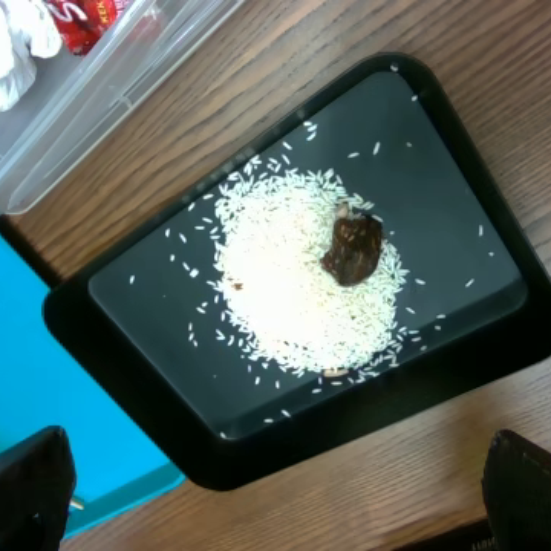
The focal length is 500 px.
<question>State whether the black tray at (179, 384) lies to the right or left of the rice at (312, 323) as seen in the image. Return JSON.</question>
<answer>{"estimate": "left"}</answer>
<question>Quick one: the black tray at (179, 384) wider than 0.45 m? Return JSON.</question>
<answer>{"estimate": false}</answer>
